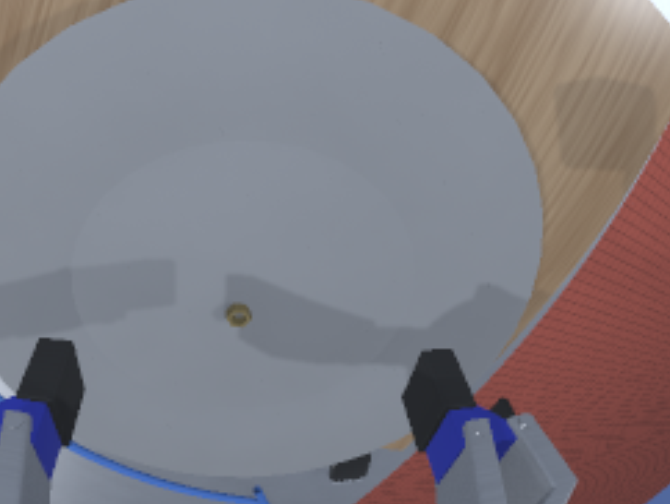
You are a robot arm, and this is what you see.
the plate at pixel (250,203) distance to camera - 17.6cm
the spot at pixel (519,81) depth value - 17.1cm
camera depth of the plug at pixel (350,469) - 29.3cm
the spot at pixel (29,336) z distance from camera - 18.6cm
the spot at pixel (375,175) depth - 17.8cm
